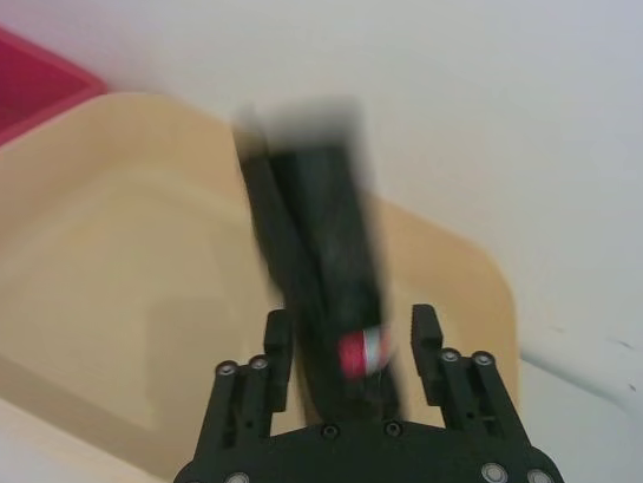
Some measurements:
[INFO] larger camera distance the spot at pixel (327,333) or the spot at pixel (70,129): spot at pixel (70,129)
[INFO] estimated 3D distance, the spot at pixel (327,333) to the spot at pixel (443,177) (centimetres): 23.2
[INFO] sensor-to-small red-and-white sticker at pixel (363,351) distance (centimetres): 14.9
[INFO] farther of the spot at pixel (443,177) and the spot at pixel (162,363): spot at pixel (443,177)
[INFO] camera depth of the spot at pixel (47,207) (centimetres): 33.8
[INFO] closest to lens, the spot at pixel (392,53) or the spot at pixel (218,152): spot at pixel (392,53)
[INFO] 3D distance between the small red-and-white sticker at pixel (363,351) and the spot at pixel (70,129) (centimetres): 28.6
